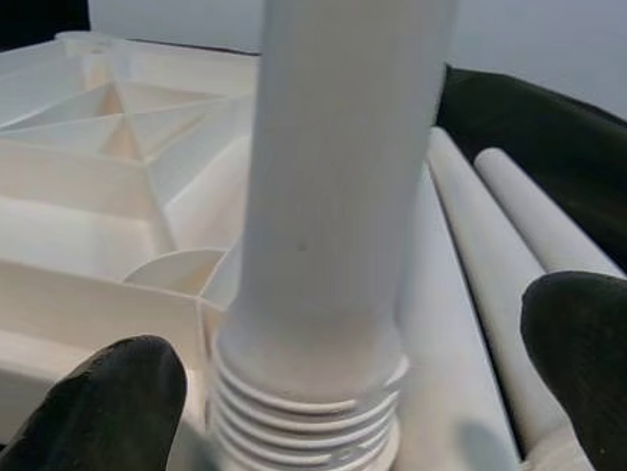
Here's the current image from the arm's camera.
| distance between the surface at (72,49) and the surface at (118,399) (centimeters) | 49.4 |
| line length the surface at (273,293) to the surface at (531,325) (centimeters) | 4.6 |
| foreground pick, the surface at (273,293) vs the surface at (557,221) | surface at (273,293) |
